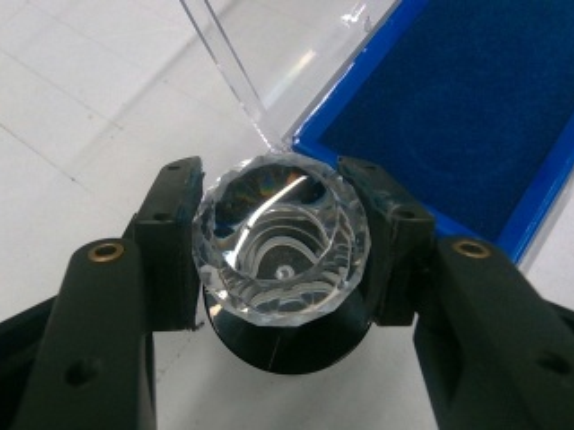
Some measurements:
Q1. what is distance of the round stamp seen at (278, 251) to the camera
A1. 3.7 inches

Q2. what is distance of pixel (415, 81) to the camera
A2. 5.9 inches

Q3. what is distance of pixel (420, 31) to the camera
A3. 6.2 inches

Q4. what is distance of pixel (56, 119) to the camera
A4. 6.6 inches

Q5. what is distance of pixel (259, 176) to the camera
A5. 3.8 inches

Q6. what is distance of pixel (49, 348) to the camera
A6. 2.1 inches

